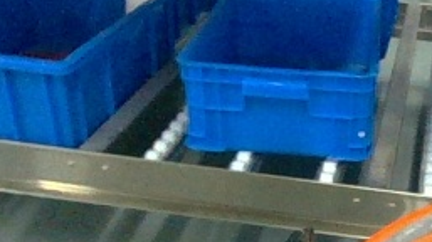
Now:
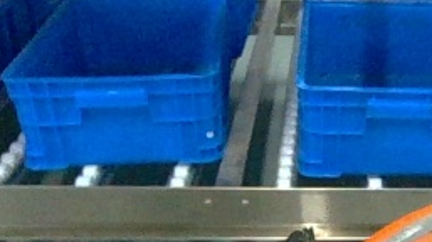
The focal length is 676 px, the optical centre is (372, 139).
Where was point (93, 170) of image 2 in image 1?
[247, 156]
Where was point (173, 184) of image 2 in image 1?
[322, 178]
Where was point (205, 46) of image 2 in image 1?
[361, 46]
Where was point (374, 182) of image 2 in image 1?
out of view
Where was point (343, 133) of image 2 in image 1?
out of view
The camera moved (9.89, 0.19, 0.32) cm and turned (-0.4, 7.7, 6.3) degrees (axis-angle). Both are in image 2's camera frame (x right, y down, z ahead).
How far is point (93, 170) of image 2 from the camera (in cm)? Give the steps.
Match in image 1: (247, 156)
Lens distortion: small
Corrected for the turn = (247, 156) rotated by (0.4, -7.7, -6.3) degrees = (153, 171)
Shift in x = 153 - 93 = 60 px
Pixels from centre = 153 - 372 = -219 px
Depth = (focal length × move right - pixels from centre × move ahead) / shift = (676 × 9.89 - (-219) × 0.32) / 60 = (6685.64 - (-70.08)) / 60 = 6755.72 / 60 = 112.6 cm
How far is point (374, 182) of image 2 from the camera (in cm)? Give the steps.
Match in image 1: out of view, so can't triangulate
Depth ≈ 110.9 cm
